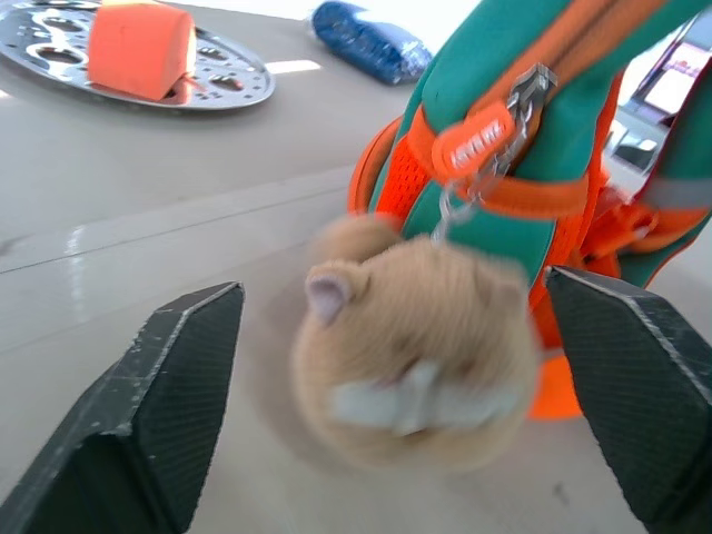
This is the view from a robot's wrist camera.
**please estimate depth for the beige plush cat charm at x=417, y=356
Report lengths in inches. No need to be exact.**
5in

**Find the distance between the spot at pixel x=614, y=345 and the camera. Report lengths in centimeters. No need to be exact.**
8cm

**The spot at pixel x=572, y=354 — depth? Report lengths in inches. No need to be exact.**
4in

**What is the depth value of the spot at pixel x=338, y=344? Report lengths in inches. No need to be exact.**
5in

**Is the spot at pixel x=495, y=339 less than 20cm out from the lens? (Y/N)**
Y

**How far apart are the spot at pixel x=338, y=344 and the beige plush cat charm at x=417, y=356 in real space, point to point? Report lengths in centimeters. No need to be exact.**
2cm

